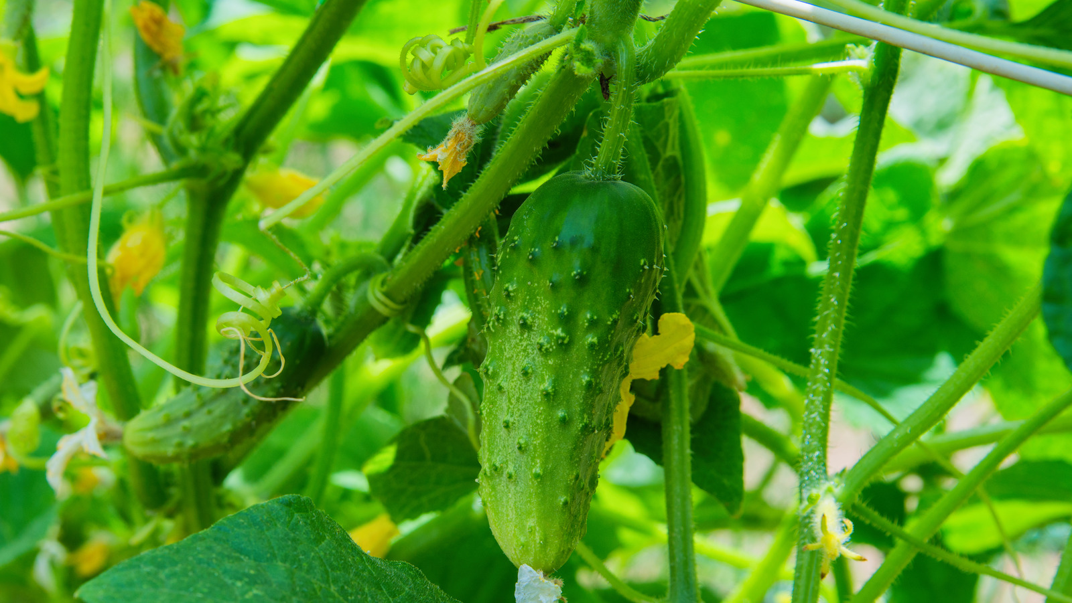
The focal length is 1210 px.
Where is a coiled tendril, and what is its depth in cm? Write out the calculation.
Location: (252, 324)
Opposite edges: (237, 276), (273, 401)
Apparent span = sqrt((273 - 237)^2 + (401 - 276)^2) = 130 px
Physical span ≈ 3.5 cm
Depth = focal length * physical span / apparent span = 1210 * 3.5 / 130 = 32.6 cm
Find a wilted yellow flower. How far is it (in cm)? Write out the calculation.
Location: (653, 362)
Opposite edges: (604, 453), (684, 315)
Apparent span = sqrt((684 - 604)^2 + (453 - 315)^2) = 160 px
Physical span ≈ 4.5 cm
Depth = focal length * physical span / apparent span = 1210 * 4.5 / 160 = 34.0 cm
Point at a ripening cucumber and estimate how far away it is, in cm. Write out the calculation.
Location: (560, 356)
Opposite edges: (518, 565), (595, 182)
Apparent span = sqrt((595 - 518)^2 + (565 - 182)^2) = 391 px
Physical span ≈ 9.7 cm
Depth = focal length * physical span / apparent span = 1210 * 9.7 / 391 = 30.0 cm
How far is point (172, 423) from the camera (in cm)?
37.5
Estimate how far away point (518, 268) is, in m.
0.307
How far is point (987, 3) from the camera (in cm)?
45.0
